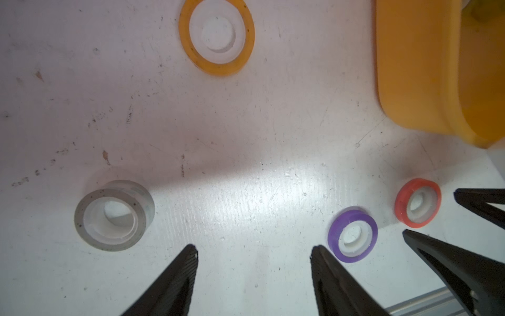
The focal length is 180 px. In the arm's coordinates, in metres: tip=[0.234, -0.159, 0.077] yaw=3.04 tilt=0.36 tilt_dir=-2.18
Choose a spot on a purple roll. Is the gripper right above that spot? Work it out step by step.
Purple roll: at (353, 233)
Where the gripper would land: (239, 203)
Gap right in the picture ≈ 0.122 m
Gap up in the picture ≈ -0.042 m
Picture right, in the arm's axes = (cos(yaw), sin(yaw)) = (cos(3.04), sin(3.04)) = (-0.995, 0.101)
Picture up, in the arm's axes = (-sin(yaw), cos(yaw)) = (-0.101, -0.995)
Move = gap right * picture right + gap up * picture up = 0.122 * (-0.995, 0.101) + (-0.042) * (-0.101, -0.995) = (-0.117, 0.054) m
Target = tip + move = (0.234, -0.159) + (-0.117, 0.054) = (0.117, -0.105) m
Length of the move = sqrt((-0.117)^2 + 0.054^2) = 0.129 m
Lined up (within 0.02 m)? 0.129 >= 0.02, so no
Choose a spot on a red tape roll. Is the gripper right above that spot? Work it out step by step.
Red tape roll: at (419, 189)
Where the gripper would land: (239, 203)
Gap right in the picture ≈ 0.188 m
Gap up in the picture ≈ 0.003 m
Picture right, in the arm's axes = (cos(yaw), sin(yaw)) = (cos(3.04), sin(3.04)) = (-0.995, 0.101)
Picture up, in the arm's axes = (-sin(yaw), cos(yaw)) = (-0.101, -0.995)
Move = gap right * picture right + gap up * picture up = 0.188 * (-0.995, 0.101) + 0.003 * (-0.101, -0.995) = (-0.187, 0.016) m
Target = tip + move = (0.234, -0.159) + (-0.187, 0.016) = (0.047, -0.143) m
Length of the move = sqrt((-0.187)^2 + 0.016^2) = 0.188 m
Lined up (within 0.02 m)? 0.188 >= 0.02, so no
